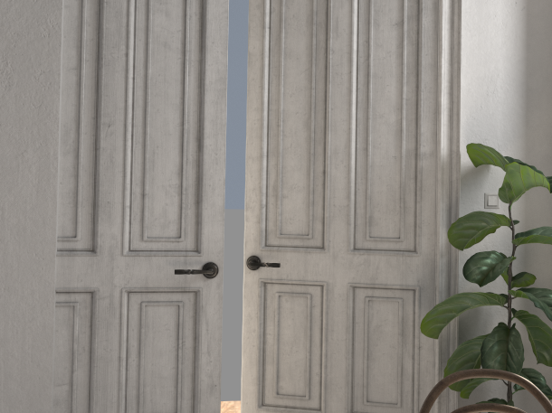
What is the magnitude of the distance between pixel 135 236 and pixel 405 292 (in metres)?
1.39

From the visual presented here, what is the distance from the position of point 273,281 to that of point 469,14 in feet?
5.72

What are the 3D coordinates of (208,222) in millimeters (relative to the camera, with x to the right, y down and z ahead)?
(-328, 78, 3976)

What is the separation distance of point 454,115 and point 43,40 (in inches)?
80.4

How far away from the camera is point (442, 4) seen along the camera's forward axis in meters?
4.01

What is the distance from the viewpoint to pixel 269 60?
4349 mm

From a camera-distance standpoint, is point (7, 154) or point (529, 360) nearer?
point (7, 154)

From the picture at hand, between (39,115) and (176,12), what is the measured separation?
82 centimetres

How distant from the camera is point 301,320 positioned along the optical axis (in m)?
4.32

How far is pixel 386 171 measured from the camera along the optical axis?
4159mm

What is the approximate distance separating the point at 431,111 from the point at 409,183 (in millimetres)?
386

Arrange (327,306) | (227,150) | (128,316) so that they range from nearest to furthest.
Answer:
(128,316) < (327,306) < (227,150)

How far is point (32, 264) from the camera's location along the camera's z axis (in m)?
3.89

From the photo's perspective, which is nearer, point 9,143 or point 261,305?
point 9,143

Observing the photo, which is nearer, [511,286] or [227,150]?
[511,286]

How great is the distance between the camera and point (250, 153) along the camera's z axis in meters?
4.37

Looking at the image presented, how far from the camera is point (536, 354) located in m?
3.92

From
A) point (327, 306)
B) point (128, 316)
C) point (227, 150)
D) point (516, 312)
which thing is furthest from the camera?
point (227, 150)

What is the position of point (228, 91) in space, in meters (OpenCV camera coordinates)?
(-2.63, -6.40, 44.69)

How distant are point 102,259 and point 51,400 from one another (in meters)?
0.69

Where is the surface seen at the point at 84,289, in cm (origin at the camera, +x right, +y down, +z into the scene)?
(-91, 39, 393)

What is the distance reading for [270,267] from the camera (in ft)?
14.0

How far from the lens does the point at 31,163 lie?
3.87m
